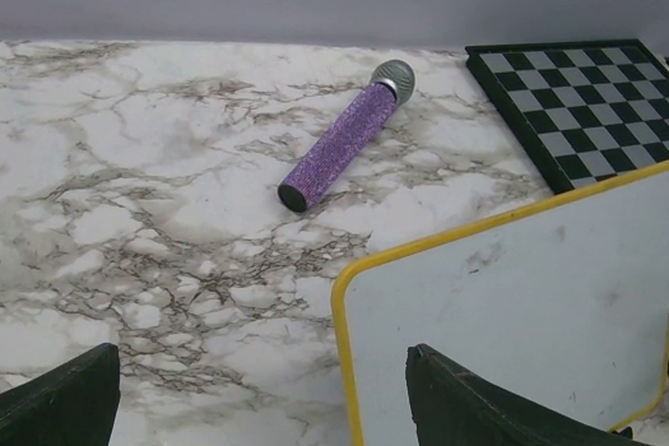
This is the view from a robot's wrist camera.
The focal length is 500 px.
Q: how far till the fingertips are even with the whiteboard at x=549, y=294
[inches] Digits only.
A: 5.1
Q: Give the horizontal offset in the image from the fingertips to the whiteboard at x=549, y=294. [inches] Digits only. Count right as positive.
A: 7.2
